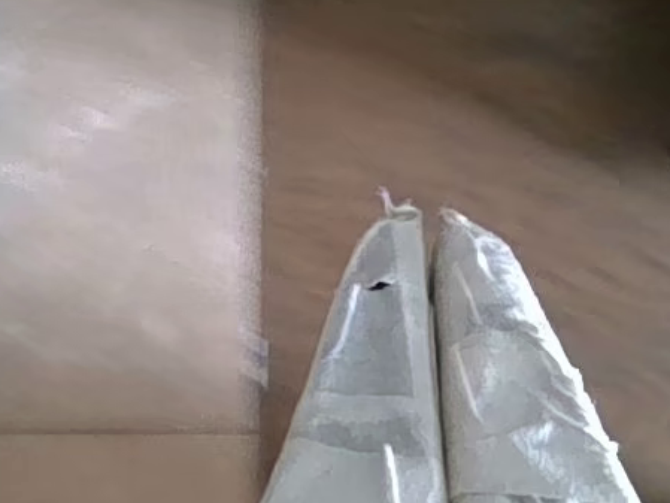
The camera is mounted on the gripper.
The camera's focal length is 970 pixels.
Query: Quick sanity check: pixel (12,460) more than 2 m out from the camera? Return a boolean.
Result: False
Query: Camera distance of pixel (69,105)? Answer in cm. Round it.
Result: 69 cm
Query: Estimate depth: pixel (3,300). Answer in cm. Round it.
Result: 66 cm
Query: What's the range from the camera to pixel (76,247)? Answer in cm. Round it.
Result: 67 cm
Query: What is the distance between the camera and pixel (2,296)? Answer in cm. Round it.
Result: 67 cm
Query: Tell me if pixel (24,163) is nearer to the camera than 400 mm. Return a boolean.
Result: False
